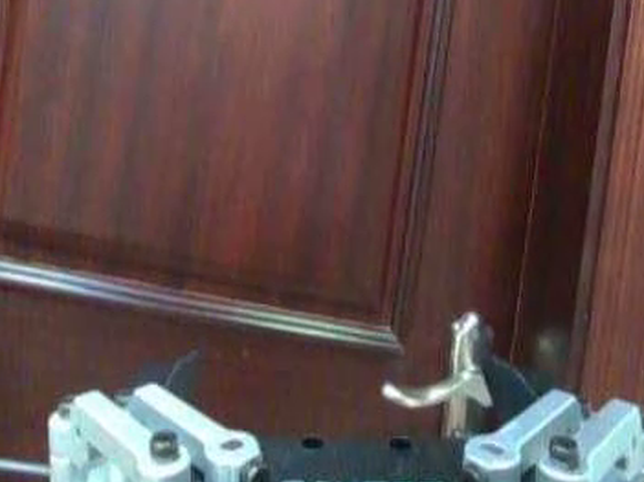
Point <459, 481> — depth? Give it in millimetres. 132 millimetres
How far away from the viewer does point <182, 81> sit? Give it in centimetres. 55 centimetres
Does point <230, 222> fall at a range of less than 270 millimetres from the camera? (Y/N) N
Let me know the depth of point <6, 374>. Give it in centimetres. 55 centimetres
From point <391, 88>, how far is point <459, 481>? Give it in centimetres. 48 centimetres
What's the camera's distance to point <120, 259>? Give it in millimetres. 558 millimetres
